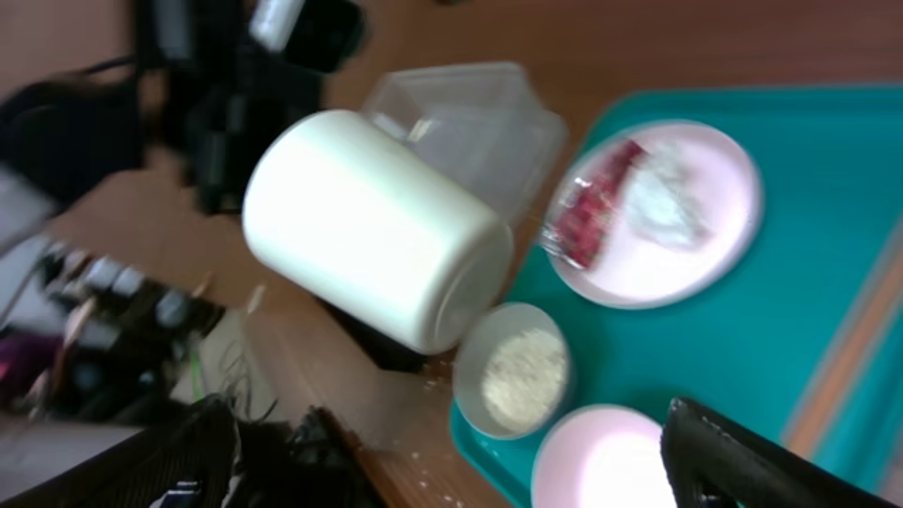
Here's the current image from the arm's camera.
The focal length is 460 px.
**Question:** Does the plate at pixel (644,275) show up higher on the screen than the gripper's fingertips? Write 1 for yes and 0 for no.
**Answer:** 1.

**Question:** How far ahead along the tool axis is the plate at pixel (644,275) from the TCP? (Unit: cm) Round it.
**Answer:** About 29 cm along the axis.

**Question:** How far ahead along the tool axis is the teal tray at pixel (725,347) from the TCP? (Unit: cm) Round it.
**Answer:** About 21 cm along the axis.

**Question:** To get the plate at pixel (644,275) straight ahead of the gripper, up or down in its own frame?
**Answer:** For pointing at the plate at pixel (644,275), the required vertical shift in the gripper frame is down.

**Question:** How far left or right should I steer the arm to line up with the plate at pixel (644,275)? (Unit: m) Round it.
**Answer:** About 0.17 m to the right, I think.

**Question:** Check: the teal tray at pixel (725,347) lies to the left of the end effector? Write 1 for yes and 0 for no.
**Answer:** 0

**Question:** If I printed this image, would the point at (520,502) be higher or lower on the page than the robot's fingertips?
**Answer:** In the image, the point at (520,502) appears lower than the robot's fingertips.

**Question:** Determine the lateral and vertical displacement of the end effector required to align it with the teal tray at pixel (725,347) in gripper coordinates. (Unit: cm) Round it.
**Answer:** You'd move 21 cm to the right and 13 cm down.

